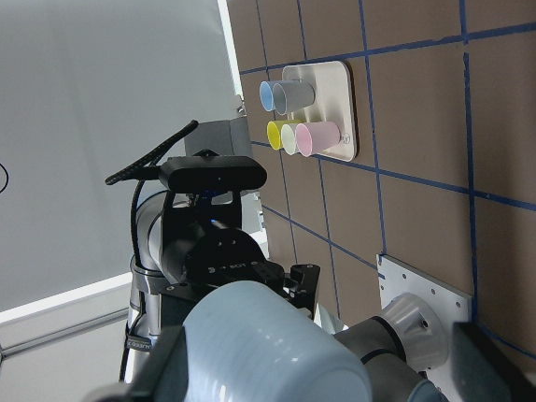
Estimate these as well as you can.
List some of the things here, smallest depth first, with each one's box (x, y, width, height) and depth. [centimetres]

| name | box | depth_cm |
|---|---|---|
| pink cup | [296, 122, 45, 35] | 95.8 |
| beige tray | [282, 61, 76, 101] | 98.0 |
| gray cup | [273, 80, 43, 35] | 103.1 |
| blue cup | [260, 80, 49, 31] | 108.3 |
| yellow cup | [267, 120, 36, 30] | 113.7 |

